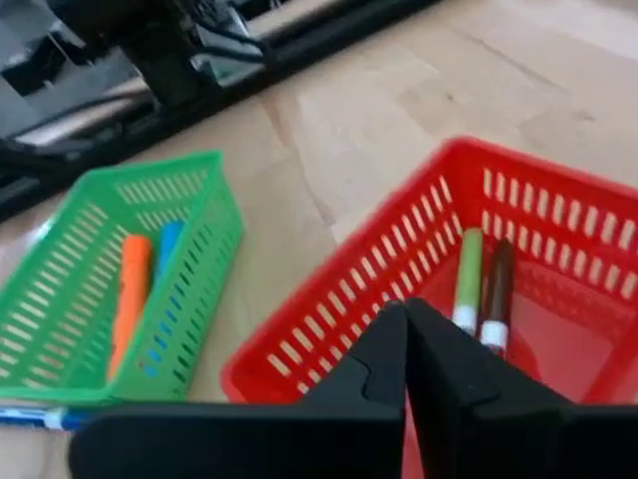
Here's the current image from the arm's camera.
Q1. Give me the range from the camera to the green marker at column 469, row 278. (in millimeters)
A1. 196 millimeters

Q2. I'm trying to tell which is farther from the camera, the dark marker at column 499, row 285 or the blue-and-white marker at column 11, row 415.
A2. the blue-and-white marker

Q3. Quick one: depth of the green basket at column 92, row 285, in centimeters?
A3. 28.4 centimeters

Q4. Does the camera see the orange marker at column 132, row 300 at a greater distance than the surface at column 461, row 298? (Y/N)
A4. Y

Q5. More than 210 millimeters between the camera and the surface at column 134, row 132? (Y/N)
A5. Y

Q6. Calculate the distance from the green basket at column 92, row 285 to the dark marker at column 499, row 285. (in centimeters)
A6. 24.3 centimeters

